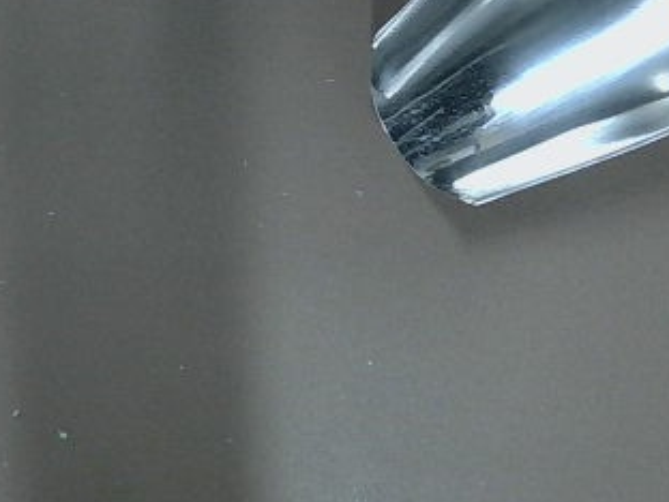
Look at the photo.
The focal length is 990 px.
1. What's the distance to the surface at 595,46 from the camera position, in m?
The depth is 0.336 m.
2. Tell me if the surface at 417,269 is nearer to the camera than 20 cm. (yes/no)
no
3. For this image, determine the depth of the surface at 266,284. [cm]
Close to 37.1 cm.
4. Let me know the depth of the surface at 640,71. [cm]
That's 33.5 cm.
